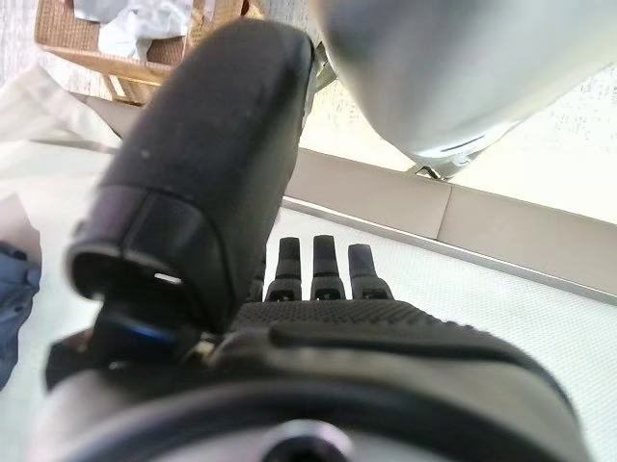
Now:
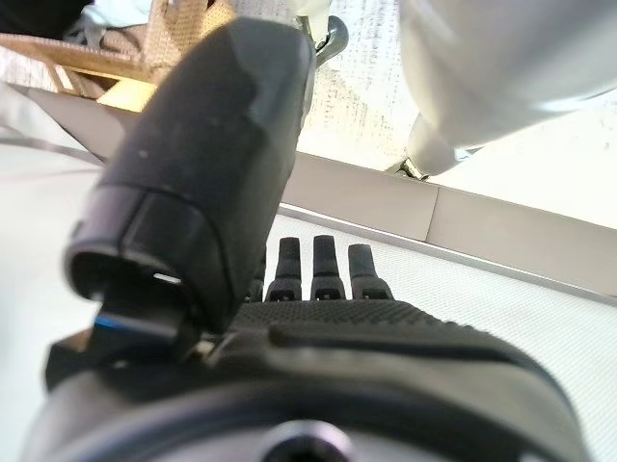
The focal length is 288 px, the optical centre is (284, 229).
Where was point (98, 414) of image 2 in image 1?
on the gripper
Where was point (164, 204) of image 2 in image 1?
on the gripper
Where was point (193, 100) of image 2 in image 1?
on the gripper
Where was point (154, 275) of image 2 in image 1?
on the gripper
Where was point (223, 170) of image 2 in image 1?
on the gripper
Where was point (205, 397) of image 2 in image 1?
on the gripper
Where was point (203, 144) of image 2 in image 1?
on the gripper
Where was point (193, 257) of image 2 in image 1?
on the gripper
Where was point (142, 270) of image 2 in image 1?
on the gripper
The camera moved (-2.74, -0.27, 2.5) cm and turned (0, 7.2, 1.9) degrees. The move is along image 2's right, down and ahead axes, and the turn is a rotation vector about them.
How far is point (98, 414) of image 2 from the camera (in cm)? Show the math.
Match in image 1: it moves with the camera, so can't triangulate
Estimated depth ≈ 4.7 cm
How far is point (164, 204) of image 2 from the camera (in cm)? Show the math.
Match in image 1: it moves with the camera, so can't triangulate
Estimated depth ≈ 5.2 cm
